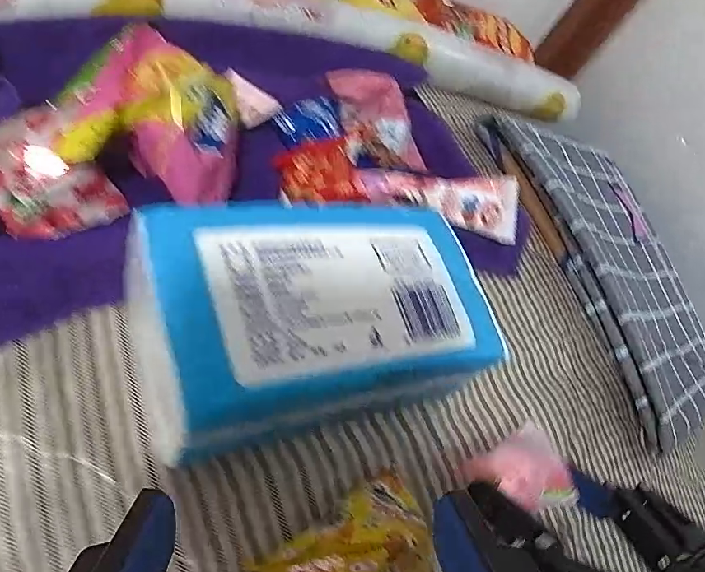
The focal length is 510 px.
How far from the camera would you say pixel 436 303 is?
22.8 cm

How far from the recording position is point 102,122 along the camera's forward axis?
21.0 cm

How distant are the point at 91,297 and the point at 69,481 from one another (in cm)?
8.5

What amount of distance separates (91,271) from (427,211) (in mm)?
168

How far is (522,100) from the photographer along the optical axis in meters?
0.559

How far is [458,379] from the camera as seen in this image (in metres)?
0.241

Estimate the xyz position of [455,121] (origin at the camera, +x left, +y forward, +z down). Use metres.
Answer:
(-0.107, 0.495, -0.171)

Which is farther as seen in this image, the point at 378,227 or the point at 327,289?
the point at 378,227

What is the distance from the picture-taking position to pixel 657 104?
0.616 m

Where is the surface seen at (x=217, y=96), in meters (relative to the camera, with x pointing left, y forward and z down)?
(0.068, 0.246, -0.101)

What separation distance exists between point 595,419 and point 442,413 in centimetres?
14.8

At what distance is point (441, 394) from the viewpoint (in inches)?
10.29

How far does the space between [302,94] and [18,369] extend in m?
0.286

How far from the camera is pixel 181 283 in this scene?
176mm

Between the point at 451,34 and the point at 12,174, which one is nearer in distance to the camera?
the point at 12,174

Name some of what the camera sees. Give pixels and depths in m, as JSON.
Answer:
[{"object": "yellow snack packet", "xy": [355, 555], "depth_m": 0.181}, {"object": "blue tissue pack", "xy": [314, 317], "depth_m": 0.193}]

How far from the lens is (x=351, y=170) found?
299 millimetres

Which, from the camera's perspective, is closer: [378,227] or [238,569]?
[238,569]
